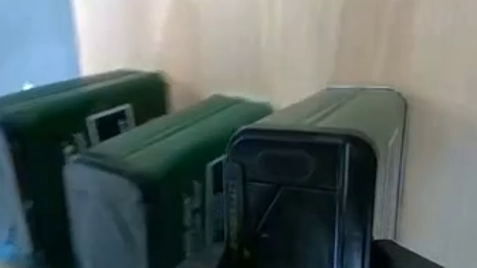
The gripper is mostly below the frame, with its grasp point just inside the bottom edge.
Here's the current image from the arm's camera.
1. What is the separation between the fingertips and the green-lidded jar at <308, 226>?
19 millimeters
